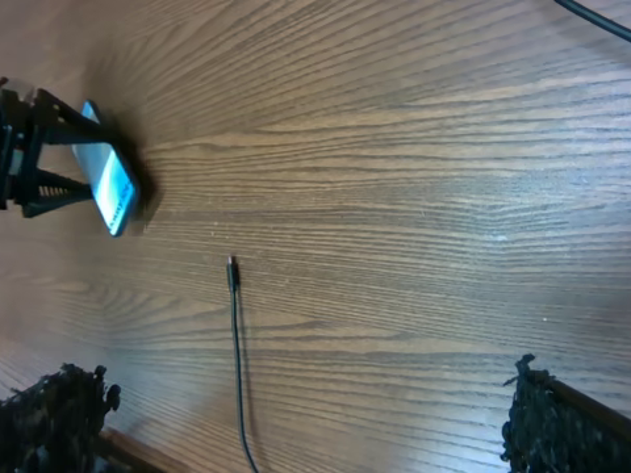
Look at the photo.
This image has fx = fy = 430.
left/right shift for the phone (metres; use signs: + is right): -0.233
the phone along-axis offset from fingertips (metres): 0.382
